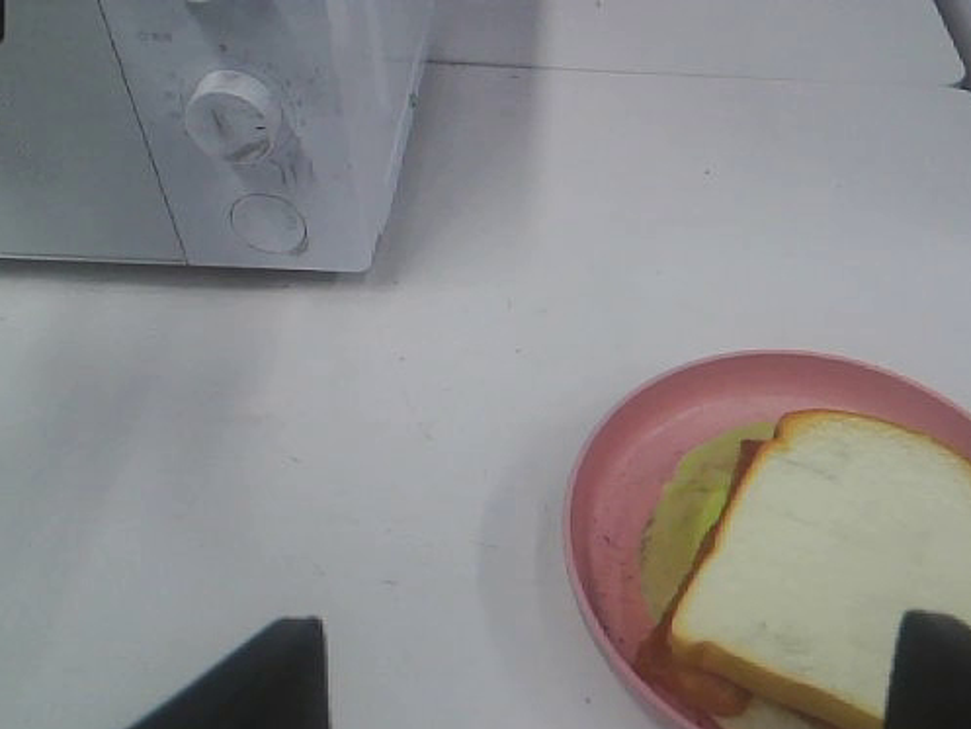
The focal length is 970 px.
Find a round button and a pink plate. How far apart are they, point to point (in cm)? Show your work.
Round button: at (268, 223), depth ~ 48.6 cm
Pink plate: at (712, 395), depth ~ 46.1 cm
Gap in the image plane ~ 23.4 cm
Depth gap = 48.6 - 46.1 = 2.5 cm
Straight-line distance = sqrt(gap in the image plane**2 + depth gap**2) = sqrt(23.4**2 + 2.5**2) = 23.5 cm
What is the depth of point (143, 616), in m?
0.392
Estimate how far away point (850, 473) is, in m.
0.392
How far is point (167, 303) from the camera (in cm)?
51.2
